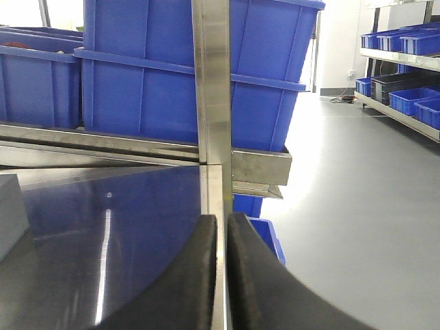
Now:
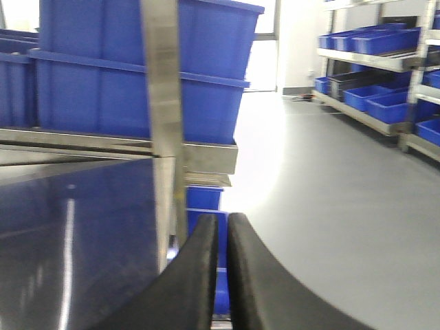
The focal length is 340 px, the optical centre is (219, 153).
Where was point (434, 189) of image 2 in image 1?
out of view
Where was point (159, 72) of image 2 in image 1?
[209, 73]
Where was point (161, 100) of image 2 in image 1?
[210, 103]
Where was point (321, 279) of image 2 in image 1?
[366, 296]
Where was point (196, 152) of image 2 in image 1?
[244, 160]
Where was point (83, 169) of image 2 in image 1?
[127, 175]
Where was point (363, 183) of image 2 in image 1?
[410, 193]
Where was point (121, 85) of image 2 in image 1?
[167, 87]
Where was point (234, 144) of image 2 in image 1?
[286, 152]
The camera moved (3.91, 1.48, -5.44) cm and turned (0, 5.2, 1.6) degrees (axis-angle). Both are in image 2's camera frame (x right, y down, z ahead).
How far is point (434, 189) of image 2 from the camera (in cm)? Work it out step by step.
Match in image 1: out of view, so can't triangulate
Depth ~ 227.9 cm
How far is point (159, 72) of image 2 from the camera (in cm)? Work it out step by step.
Match in image 1: (209, 73)
Lens distortion: small
Corrected for the turn = (209, 73) rotated by (0, -5.2, -1.6) degrees = (176, 73)
Shift in x = 176 - 159 = 17 px
Pixels from centre = 176 - 219 = -43 px
Depth = (focal length * move right - pixels from centre * move ahead) / shift = (340 * 3.91 - (-43) * (-5.44)) / 17 = (1329.4 - 233.92) / 17 = 1095.48 / 17 = 64.4 cm
